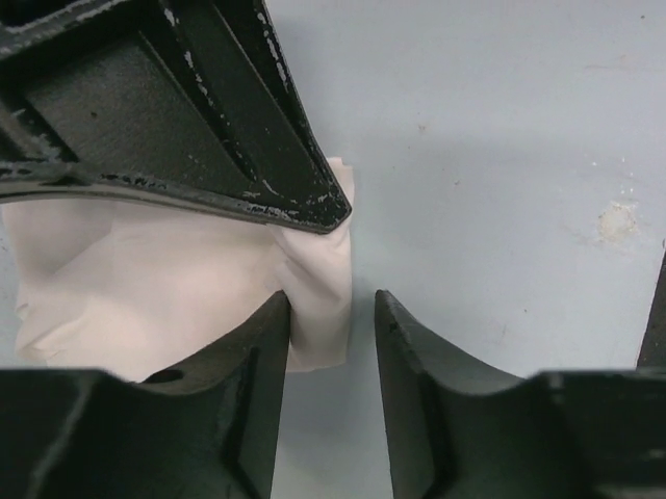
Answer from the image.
Range to the spot at pixel (x=618, y=206)? Answer in a sentence. -> It's 13.4 cm away.
what is distance between the spot at pixel (x=170, y=86) and the spot at pixel (x=91, y=137)
Tell me briefly. -> Close to 2.3 cm.
What's the z-distance of the spot at pixel (x=23, y=373) from the camera? Tell me briefly. -> 3.6 cm from the camera.
Please compute the straight-line distance between the spot at pixel (x=237, y=244) and the spot at pixel (x=6, y=282). Tell me briefly. -> 14.2 cm or so.
how far is it the spot at pixel (x=116, y=136) to the spot at pixel (x=23, y=373)
Tell me briefly. -> Roughly 7.0 cm.
